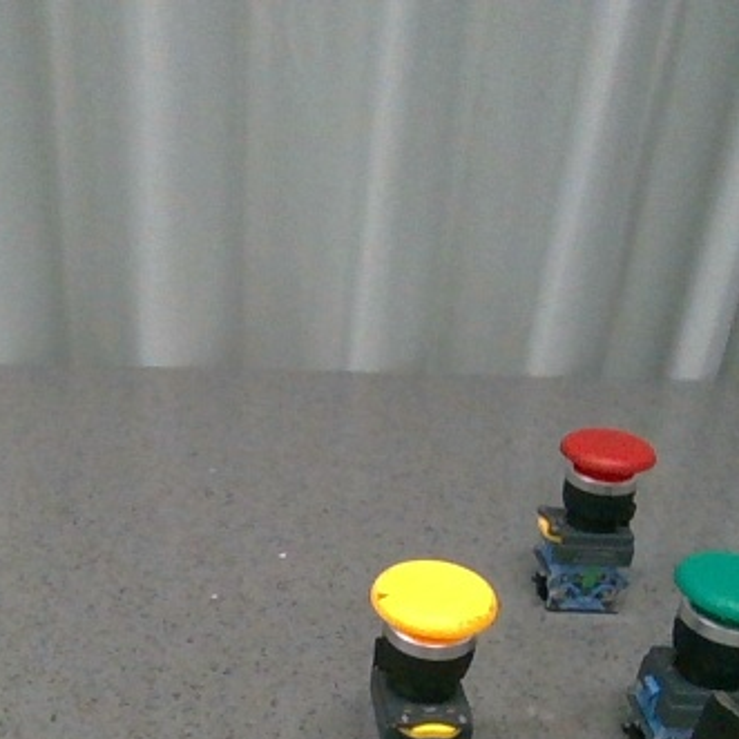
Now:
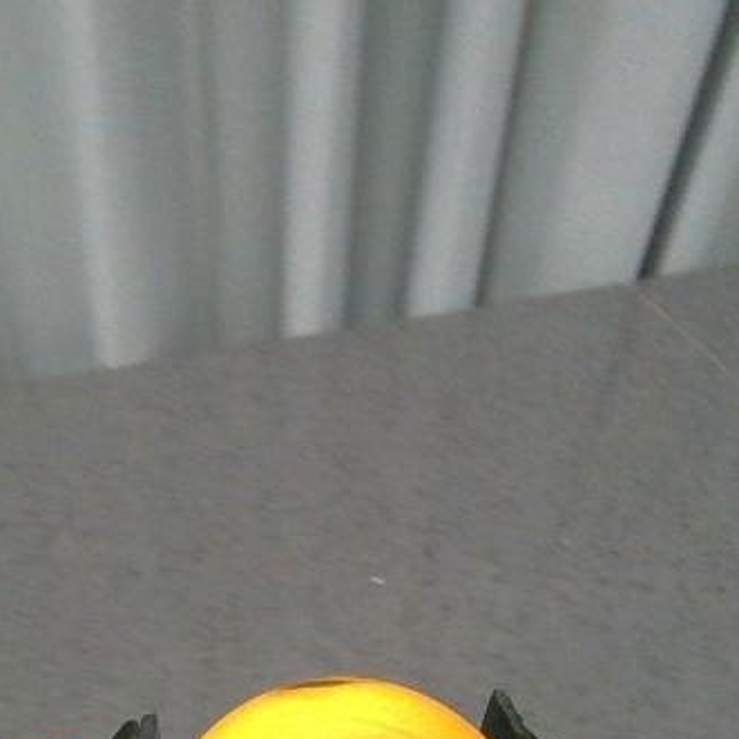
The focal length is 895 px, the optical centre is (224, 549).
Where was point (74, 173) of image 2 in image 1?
[548, 220]
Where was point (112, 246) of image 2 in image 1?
[562, 276]
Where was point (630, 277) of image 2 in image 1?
out of view
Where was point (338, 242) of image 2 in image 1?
[731, 301]
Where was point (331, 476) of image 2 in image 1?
[723, 443]
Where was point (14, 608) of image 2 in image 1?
[488, 466]
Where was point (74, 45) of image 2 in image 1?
[576, 132]
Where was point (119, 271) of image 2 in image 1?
[561, 296]
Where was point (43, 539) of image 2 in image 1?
[502, 440]
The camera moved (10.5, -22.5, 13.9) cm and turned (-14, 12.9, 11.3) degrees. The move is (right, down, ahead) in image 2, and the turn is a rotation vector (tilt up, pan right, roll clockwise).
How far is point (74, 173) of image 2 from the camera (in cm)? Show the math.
Same point in image 1: (548, 220)
Lens distortion: small
Without the rotation = (548, 220) rotated by (14, -12.9, -11.3) degrees = (265, -79)
Shift in y = -79 - 173 = -252 px
Pixels from centre = -79 - 549 = -628 px
Depth = (focal length × move down - pixels from centre × move ahead) / shift = (895 × (-22.5) - (-628) × 13.9) / (-252) = (-20137.5 - (-8729.2)) / (-252) = -11408.3 / (-252) = 45.3 cm
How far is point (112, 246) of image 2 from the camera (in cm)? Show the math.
Same point in image 1: (562, 276)
Lens distortion: small
Without the rotation = (562, 276) rotated by (14, -12.9, -11.3) degrees = (288, -12)
Shift in y = -12 - 246 = -258 px
Pixels from centre = -12 - 549 = -561 px
Depth = (focal length × move down - pixels from centre × move ahead) / shift = (895 × (-22.5) - (-561) × 13.9) / (-258) = (-20137.5 - (-7797.9)) / (-258) = -12339.6 / (-258) = 47.8 cm
